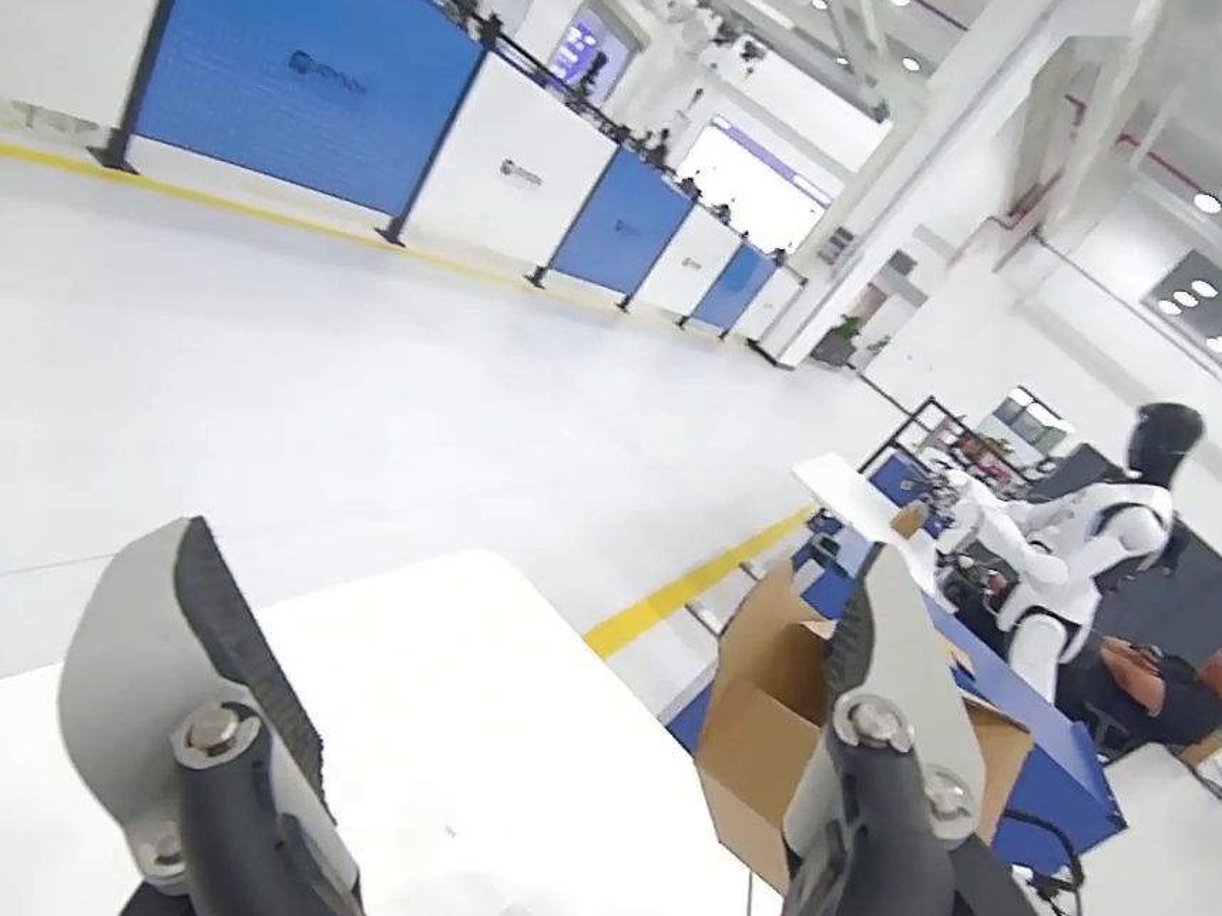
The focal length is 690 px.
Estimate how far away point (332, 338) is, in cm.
244.7
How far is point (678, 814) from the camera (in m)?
0.65
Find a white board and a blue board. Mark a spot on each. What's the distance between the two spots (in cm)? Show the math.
White board: pixel (517, 167), depth ~ 385.0 cm
Blue board: pixel (302, 67), depth ~ 265.4 cm
Offset in the image plane ~ 78.2 cm
Depth offset = 385.0 - 265.4 = 119.6 cm
Distance = sqrt(offset in the image plane**2 + depth offset**2) = sqrt(78.2**2 + 119.6**2) = 142.9 cm
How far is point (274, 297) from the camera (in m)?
2.42
